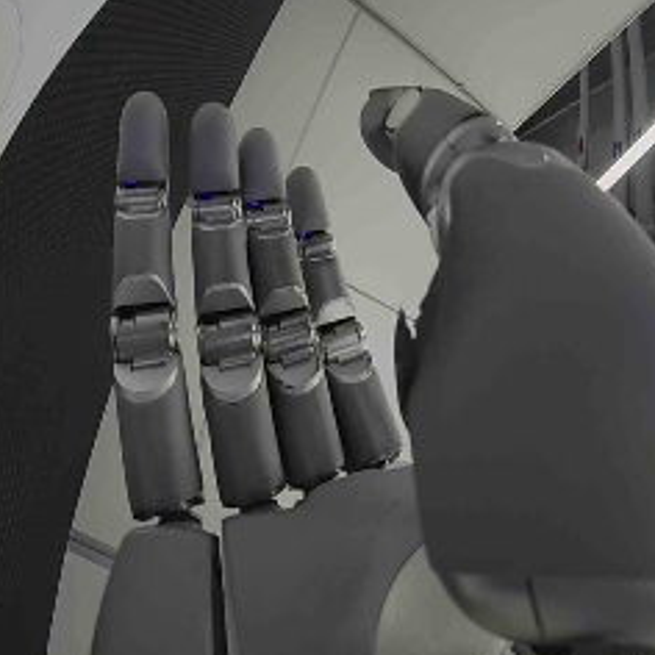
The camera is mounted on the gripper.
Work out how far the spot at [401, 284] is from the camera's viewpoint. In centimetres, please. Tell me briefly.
The distance between the lens and the spot at [401, 284] is 163.6 centimetres.
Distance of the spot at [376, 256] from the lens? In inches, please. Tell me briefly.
Looking through the camera, the spot at [376, 256] is about 61.8 inches away.
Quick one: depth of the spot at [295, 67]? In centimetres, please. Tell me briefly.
From where the picture was taken, the spot at [295, 67] is about 119.8 centimetres away.
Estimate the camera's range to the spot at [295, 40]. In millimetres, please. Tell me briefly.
The spot at [295, 40] lies at roughly 1146 millimetres from the camera.
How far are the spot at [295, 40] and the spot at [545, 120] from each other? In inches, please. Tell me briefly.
Straight-line distance, the spot at [295, 40] to the spot at [545, 120]: 122.7 inches.
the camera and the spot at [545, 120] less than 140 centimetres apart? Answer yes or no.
no
